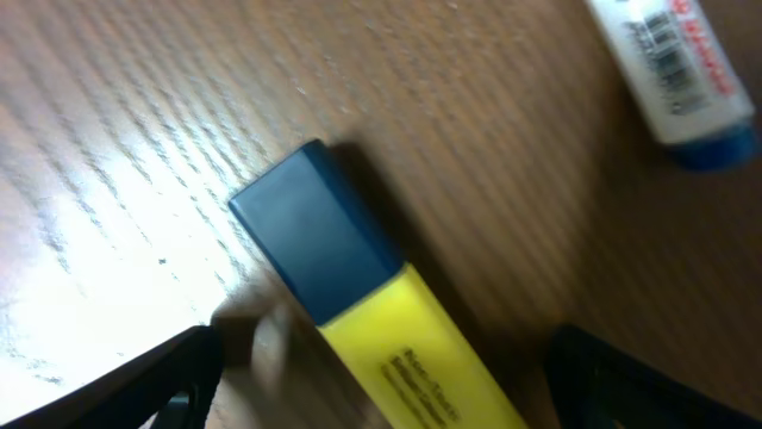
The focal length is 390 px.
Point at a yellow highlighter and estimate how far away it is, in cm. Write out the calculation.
Position in the image: (405, 346)
Edge pixels: (332, 347), (423, 281)
Apparent size = sqrt((423 - 332)^2 + (347 - 281)^2) = 112 px
True size ≈ 2.4 cm
Depth = focal length * true size / apparent size = 390 * 2.4 / 112 = 8.4 cm
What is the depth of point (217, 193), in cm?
9.5
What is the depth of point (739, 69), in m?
0.09
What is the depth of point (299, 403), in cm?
10.0
